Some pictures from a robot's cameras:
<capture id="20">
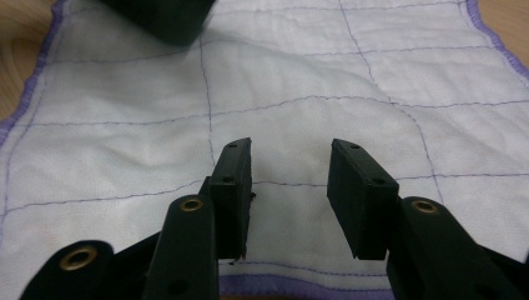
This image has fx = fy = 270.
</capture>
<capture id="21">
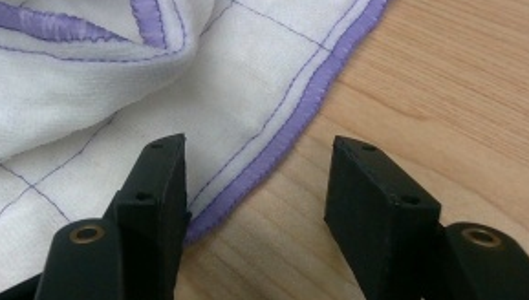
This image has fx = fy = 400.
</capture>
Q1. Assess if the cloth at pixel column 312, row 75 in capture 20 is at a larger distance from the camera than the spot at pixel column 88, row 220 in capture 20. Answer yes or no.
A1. Yes.

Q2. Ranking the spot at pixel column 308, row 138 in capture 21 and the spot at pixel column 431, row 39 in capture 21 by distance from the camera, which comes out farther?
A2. My answer is the spot at pixel column 431, row 39 in capture 21.

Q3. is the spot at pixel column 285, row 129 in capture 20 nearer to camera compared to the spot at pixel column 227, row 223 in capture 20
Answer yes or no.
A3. No.

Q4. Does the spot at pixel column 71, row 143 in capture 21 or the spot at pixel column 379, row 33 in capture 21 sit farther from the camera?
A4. The spot at pixel column 379, row 33 in capture 21 is further away.

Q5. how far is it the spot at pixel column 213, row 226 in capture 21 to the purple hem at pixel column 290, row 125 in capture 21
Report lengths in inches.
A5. Best guess: 1.6 inches.

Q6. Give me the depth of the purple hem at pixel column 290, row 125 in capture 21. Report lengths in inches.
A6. The camera is 4.9 inches from the purple hem at pixel column 290, row 125 in capture 21.

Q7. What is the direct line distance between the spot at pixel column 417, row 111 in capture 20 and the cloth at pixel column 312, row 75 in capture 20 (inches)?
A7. That's roughly 2.4 inches.

